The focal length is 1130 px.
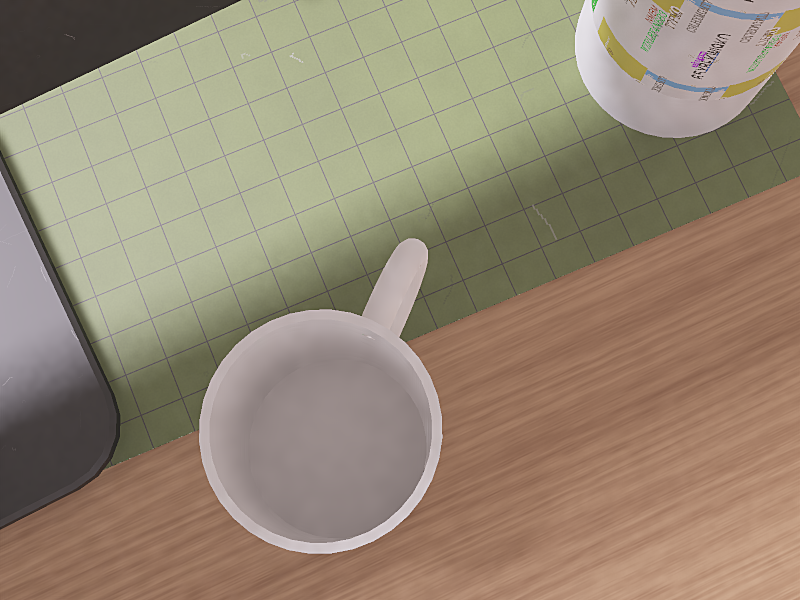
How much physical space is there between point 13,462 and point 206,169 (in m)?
0.131

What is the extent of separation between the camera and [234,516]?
1.072ft

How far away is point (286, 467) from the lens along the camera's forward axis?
414 mm

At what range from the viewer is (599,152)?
0.441 m

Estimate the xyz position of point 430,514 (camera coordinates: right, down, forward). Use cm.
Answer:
(1.1, 7.9, 41.6)

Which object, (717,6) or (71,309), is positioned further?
(71,309)

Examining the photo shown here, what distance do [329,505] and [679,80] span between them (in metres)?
0.194

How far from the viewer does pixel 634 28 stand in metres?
0.375

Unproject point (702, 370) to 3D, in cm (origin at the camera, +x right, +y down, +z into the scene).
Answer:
(11.4, 2.7, 42.6)

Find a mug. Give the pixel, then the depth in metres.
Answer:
[326,421], 0.417 metres

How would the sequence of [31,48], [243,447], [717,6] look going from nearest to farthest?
1. [31,48]
2. [717,6]
3. [243,447]

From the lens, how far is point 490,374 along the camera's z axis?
0.426 m

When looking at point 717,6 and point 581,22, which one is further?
point 581,22

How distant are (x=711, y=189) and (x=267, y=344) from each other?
0.192m

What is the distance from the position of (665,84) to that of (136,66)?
20.5cm

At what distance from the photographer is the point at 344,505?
411mm

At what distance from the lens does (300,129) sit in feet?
1.453

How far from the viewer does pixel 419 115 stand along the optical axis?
0.444 m
